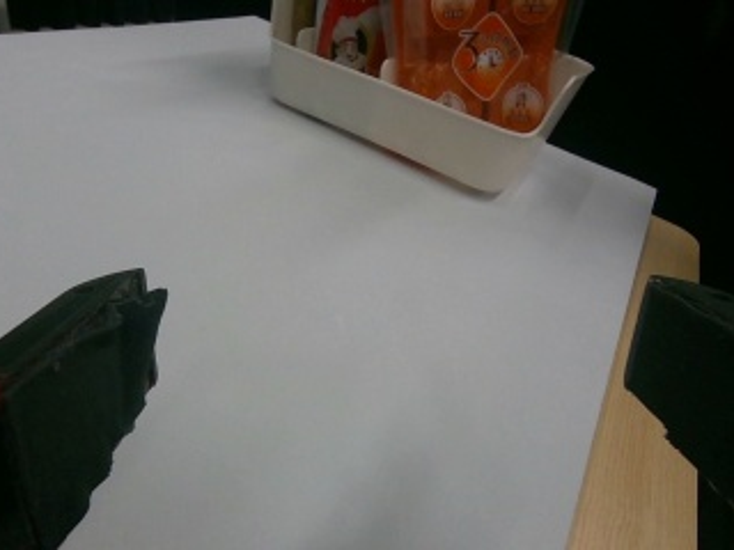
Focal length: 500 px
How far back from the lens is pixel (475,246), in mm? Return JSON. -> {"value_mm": 318}
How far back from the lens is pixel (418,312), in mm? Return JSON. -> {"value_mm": 252}
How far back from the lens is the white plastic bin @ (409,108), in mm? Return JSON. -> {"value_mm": 353}
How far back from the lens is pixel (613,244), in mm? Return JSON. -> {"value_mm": 375}
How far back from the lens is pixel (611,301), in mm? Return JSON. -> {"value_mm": 311}
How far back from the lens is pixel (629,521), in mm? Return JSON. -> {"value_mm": 210}
